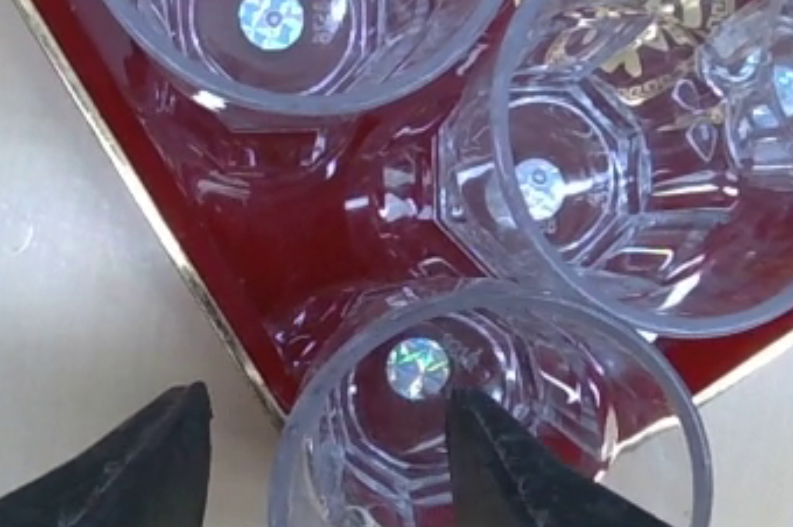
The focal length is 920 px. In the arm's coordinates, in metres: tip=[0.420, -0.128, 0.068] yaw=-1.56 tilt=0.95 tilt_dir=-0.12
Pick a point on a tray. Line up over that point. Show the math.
Tray: at (290, 215)
Where the gripper would land: (303, 398)
Offset right in the image ≈ -0.003 m
Offset up in the image ≈ 0.038 m
Image right, in the arm's axes = (cos(yaw), sin(yaw)) = (cos(-1.56), sin(-1.56)) = (0.011, -1.000)
Image up, in the arm's axes = (-sin(yaw), cos(yaw)) = (1.000, 0.011)
Move = offset right × image right + offset up × image up = -0.003 × (0.011, -1.000) + 0.038 × (1.000, 0.011) = (0.038, 0.003) m
Target = tip + move = (0.420, -0.128) + (0.038, 0.003) = (0.458, -0.125) m
Length of the move = √(0.038² + 0.003²) = 0.038 m
Already lined up (within 0.02 m)? 0.038 ≥ 0.02, so no
